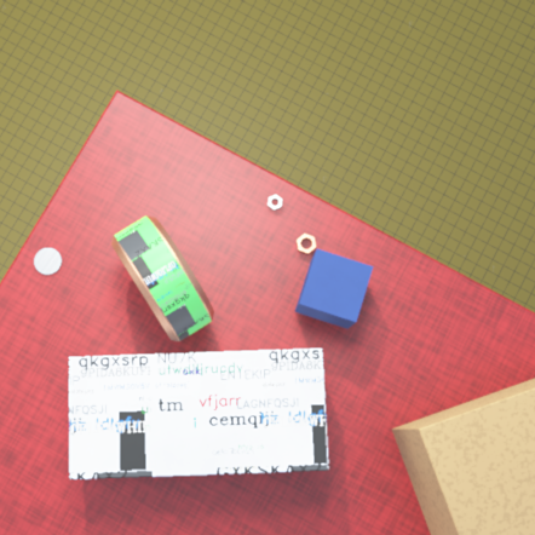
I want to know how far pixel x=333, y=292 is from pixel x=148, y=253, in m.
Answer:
0.132 meters
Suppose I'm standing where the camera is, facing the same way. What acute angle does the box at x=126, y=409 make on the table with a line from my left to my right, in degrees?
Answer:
3°
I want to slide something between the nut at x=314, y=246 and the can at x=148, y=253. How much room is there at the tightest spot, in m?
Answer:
0.079 meters
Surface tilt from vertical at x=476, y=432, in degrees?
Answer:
90°
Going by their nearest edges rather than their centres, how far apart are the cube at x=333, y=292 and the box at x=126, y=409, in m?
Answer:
0.026 meters
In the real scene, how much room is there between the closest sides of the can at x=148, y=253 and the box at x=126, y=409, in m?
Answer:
0.009 meters
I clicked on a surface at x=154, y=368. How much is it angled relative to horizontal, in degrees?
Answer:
0°
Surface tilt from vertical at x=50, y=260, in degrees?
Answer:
90°
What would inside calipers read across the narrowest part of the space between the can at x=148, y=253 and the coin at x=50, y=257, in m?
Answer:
0.050 meters
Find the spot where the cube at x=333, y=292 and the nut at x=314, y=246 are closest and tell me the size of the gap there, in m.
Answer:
0.005 meters
